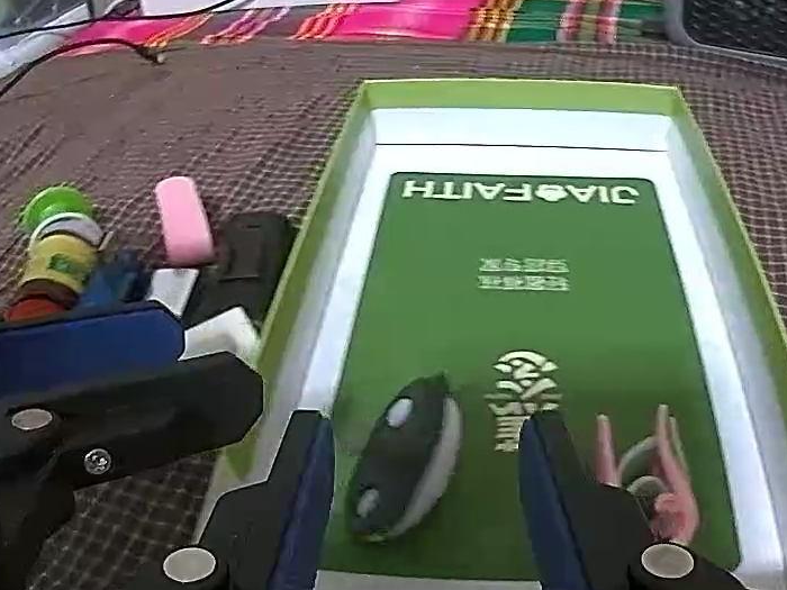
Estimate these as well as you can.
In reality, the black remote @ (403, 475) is 2.4 centimetres wide.
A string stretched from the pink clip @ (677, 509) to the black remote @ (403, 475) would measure 6.9 centimetres.
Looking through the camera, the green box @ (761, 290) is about 19.0 centimetres away.
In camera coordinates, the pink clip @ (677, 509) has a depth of 15.3 centimetres.
